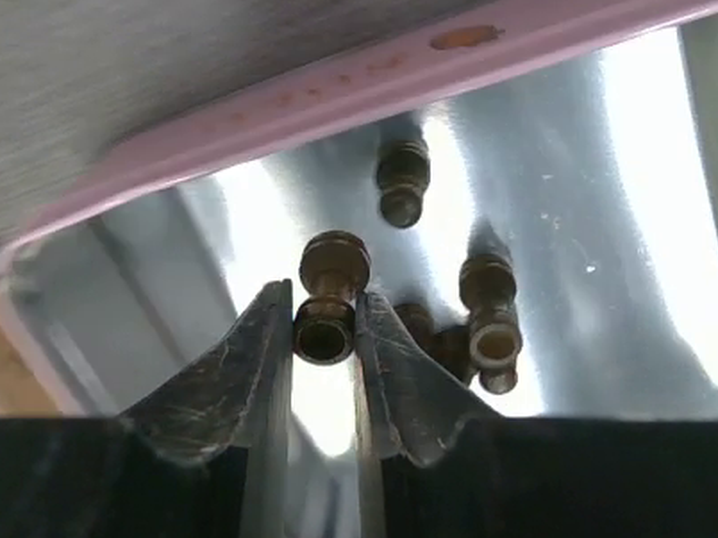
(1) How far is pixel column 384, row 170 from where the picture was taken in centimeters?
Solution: 18.3
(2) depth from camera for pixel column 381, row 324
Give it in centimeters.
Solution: 12.0
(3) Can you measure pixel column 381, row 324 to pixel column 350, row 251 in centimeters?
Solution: 4.6
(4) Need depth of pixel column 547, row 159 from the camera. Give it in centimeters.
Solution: 18.7
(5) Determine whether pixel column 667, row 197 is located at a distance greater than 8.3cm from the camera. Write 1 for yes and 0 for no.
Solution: 1
